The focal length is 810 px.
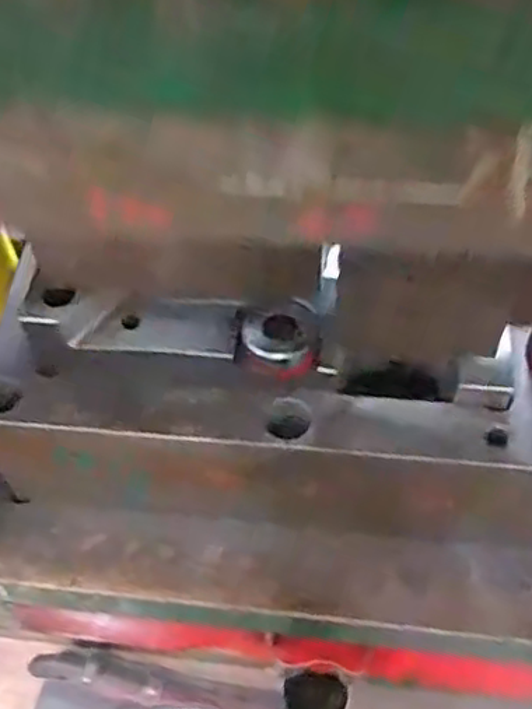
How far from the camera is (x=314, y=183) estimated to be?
0.844 feet

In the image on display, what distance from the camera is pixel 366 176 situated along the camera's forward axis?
0.832ft

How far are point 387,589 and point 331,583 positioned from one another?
1.45 inches

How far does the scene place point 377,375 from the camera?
21.07 inches

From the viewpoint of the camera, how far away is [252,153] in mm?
249

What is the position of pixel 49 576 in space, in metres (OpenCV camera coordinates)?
(-0.144, 0.148, 0.517)

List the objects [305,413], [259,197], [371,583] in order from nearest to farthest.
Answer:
[259,197] → [305,413] → [371,583]

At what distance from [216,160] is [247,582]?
1.084 feet

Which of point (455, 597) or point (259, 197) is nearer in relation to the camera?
point (259, 197)

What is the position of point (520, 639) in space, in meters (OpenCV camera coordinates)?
(0.158, 0.178, 0.488)

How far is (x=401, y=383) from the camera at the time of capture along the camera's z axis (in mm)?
534

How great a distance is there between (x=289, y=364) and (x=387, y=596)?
17.1 cm

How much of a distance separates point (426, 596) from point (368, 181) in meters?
0.34

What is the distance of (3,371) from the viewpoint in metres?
0.51

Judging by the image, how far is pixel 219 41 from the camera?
21.0 cm

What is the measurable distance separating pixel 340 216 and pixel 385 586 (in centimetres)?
32.7

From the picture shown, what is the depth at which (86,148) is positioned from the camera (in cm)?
25.4

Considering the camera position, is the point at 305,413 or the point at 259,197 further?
the point at 305,413

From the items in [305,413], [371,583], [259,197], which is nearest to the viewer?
[259,197]

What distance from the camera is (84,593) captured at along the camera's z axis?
1.714 ft

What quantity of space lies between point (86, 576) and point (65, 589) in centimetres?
1.7

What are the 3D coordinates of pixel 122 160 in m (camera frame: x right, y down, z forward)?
(-0.044, -0.058, 0.258)
